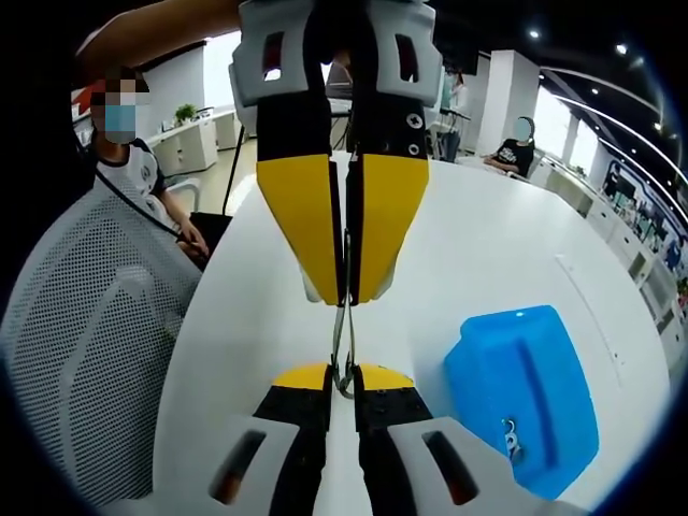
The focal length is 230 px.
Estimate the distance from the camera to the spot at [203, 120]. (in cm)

218.5 centimeters

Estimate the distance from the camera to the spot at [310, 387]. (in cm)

8.0 centimeters

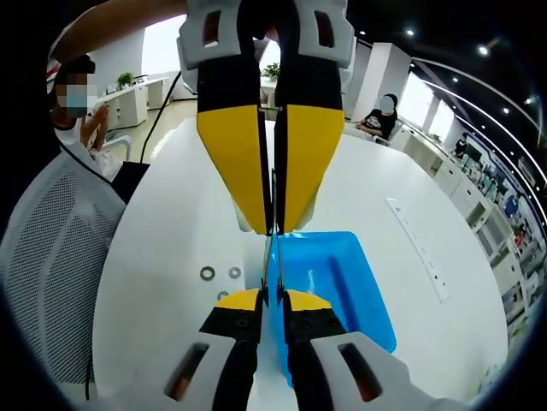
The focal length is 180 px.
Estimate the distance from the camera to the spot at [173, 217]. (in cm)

25.4 centimeters

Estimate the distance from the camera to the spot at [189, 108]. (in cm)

304.0 centimeters

